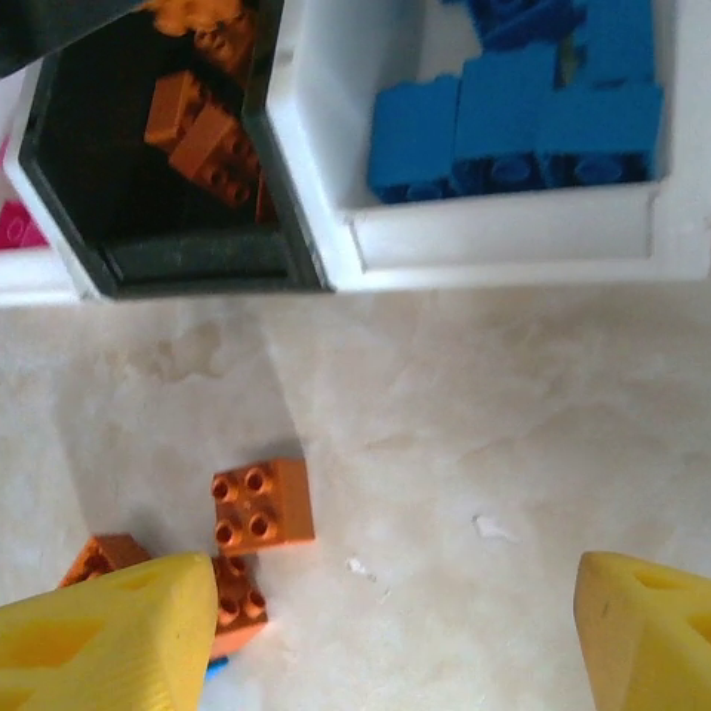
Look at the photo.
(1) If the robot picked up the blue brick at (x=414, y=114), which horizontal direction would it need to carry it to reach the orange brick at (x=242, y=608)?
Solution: Left.
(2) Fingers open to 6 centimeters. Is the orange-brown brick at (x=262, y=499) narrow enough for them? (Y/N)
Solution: Y.
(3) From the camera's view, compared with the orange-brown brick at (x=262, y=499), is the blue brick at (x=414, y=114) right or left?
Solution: Right.
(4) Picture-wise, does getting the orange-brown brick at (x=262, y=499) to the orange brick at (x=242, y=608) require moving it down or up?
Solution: Down.
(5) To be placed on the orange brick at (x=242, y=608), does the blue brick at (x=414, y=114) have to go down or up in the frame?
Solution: Down.
